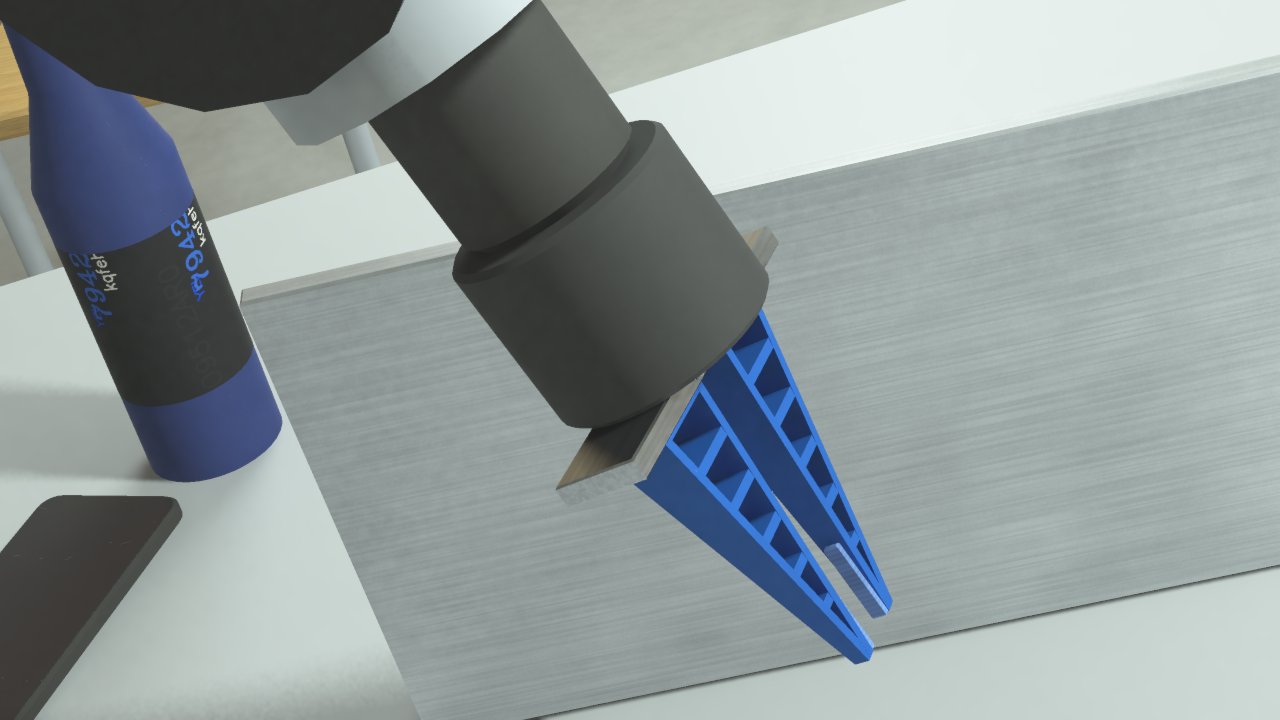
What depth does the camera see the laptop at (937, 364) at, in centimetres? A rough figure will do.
66 cm.
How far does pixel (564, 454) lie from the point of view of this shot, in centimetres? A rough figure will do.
68 cm.
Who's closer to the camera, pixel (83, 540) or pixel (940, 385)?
Pixel (940, 385).
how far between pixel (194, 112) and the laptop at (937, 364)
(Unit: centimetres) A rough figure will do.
280 cm.
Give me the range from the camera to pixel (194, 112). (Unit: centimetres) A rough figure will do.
333 cm.
